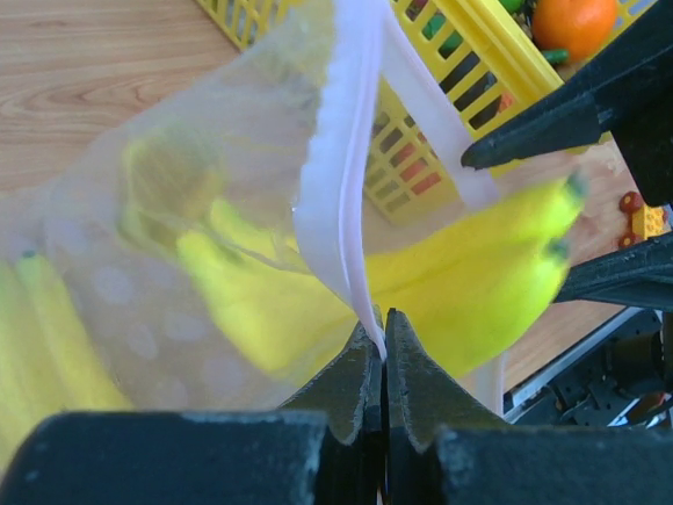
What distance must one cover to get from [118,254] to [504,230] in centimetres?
27.9

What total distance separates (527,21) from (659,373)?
367mm

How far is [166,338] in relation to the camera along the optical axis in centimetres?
33.5

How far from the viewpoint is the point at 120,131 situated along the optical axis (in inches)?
15.91

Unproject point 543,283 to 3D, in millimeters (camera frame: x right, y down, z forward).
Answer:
(62, 9, 144)

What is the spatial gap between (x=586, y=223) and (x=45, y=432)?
0.640 m

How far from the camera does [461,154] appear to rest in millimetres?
184

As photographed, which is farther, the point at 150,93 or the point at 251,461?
the point at 150,93

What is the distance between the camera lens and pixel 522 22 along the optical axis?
0.473m

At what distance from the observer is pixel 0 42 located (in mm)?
407

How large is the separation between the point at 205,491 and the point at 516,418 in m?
0.483

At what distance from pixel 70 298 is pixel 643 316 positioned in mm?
576

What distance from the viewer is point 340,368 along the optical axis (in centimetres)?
9.9

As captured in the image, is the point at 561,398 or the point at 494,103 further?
the point at 561,398

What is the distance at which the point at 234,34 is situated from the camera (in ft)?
1.520

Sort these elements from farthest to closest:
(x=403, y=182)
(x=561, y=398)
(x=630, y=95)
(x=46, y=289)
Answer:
(x=561, y=398) > (x=403, y=182) > (x=46, y=289) > (x=630, y=95)

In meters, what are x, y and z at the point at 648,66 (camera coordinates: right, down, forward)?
(0.100, -0.060, 0.151)

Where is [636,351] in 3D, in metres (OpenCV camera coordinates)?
(0.307, 0.101, 0.480)

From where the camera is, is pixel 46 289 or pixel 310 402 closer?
pixel 310 402

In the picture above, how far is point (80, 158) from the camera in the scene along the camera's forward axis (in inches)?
15.53

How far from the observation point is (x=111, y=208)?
1.212 feet

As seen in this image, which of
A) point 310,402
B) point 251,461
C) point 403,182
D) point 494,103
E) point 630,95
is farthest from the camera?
point 403,182

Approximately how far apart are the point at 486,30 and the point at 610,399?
418 mm
